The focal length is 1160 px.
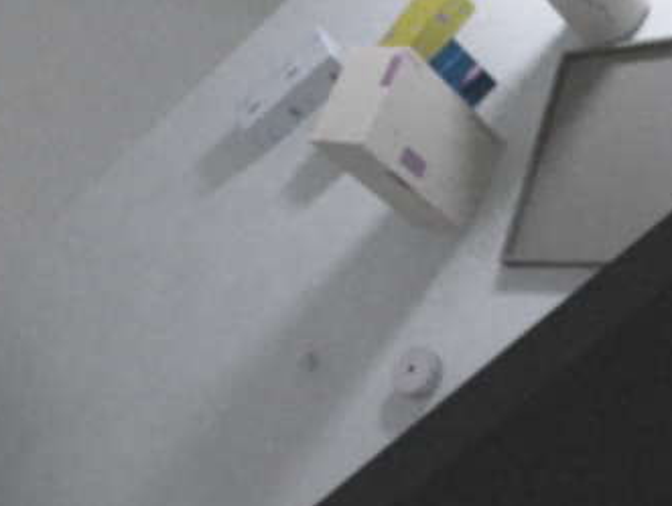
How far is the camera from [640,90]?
0.981 meters

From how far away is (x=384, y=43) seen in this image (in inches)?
46.83

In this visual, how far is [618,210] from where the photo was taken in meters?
0.936

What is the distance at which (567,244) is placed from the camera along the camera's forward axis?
954 millimetres

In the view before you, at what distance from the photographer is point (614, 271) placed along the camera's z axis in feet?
1.111

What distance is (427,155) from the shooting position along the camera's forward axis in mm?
990

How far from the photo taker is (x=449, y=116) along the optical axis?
39.50 inches

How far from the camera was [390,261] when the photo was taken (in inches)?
42.84

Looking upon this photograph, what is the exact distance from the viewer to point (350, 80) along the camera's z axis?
99.0 cm
